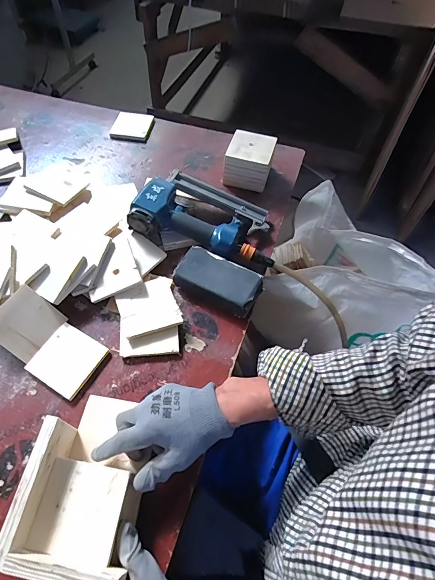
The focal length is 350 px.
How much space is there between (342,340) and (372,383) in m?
0.32

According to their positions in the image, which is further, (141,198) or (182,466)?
(141,198)

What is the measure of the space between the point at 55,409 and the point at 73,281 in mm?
195

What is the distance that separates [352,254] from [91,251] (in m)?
0.54

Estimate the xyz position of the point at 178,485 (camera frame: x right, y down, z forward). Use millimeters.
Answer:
(-51, 250, 445)

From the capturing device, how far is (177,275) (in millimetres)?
573

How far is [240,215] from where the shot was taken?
0.65m

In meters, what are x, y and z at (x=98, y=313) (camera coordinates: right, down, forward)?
(-0.198, 0.039, 0.566)

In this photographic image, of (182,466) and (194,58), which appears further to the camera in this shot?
(194,58)

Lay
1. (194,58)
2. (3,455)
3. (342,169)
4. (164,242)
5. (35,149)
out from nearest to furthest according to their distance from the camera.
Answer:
(3,455), (164,242), (35,149), (194,58), (342,169)

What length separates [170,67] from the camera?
142.3 centimetres

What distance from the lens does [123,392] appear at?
504 millimetres

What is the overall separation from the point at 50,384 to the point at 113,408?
103 mm

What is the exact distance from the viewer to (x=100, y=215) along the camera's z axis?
626 millimetres

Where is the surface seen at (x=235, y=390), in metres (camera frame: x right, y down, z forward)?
(0.020, 0.121, 0.420)

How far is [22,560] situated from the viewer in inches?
12.87

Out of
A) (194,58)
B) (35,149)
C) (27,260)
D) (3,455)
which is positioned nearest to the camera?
(3,455)

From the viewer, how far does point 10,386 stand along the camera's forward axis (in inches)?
19.58

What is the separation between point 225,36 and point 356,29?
452mm

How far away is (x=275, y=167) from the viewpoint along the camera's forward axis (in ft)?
2.51

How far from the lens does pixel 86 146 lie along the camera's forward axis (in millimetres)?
768

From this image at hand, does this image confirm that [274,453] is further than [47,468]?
Yes

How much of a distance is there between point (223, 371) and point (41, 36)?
2340 millimetres
